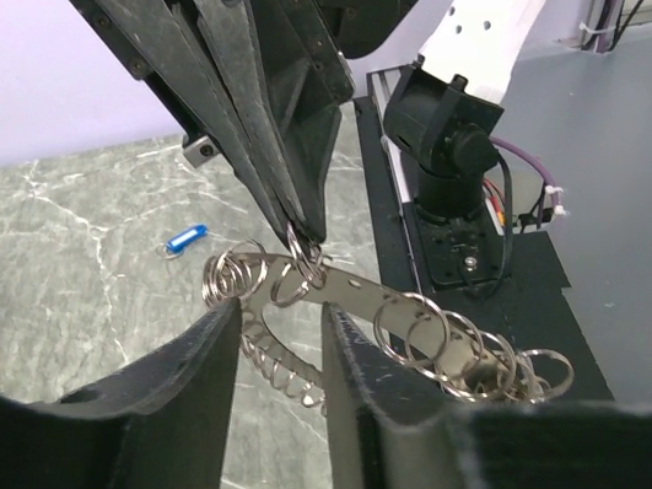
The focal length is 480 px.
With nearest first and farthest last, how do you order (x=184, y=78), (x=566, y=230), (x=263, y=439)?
(x=184, y=78) < (x=263, y=439) < (x=566, y=230)

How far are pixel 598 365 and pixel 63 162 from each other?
0.709m

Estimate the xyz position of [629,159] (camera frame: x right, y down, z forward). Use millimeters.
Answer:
(312, -88, 510)

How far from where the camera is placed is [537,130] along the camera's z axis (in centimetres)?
56.2

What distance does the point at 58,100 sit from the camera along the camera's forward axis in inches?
27.17

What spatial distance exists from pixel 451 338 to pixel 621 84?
59.0 cm

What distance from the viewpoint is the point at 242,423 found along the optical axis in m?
0.384

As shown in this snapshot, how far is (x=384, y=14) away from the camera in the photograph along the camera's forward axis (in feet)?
0.867

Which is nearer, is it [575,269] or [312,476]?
[312,476]

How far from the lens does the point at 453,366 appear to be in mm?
150

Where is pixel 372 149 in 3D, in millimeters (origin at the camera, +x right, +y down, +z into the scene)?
(56, -116, 595)

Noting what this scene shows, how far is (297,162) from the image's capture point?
0.496ft

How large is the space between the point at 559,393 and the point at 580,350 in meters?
0.050

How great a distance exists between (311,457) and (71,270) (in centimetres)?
35.6

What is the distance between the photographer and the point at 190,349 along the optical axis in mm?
100

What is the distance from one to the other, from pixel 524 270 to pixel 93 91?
623 millimetres

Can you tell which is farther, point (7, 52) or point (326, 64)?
point (7, 52)

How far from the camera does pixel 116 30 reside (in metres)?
0.164

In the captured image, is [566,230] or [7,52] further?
[7,52]

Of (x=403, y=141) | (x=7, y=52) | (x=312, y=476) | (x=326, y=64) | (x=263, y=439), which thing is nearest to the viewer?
(x=326, y=64)

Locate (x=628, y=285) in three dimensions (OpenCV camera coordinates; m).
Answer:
(0.252, 0.035, 0.412)

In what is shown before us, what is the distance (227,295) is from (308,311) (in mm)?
290

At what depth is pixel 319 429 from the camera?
37.2cm
